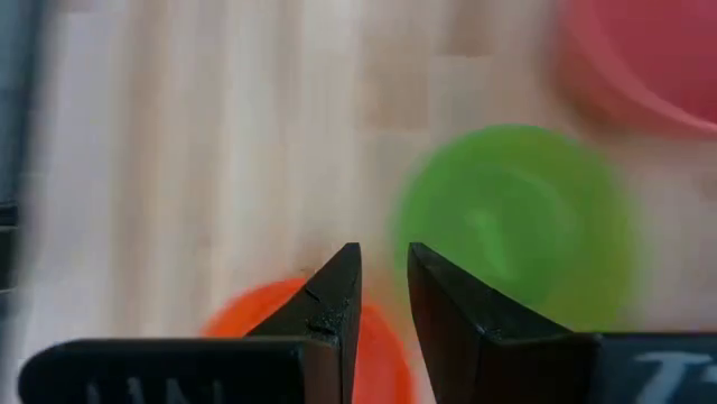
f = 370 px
L/R of the green bowl near (x=510, y=226) w.r.t. gripper - Right
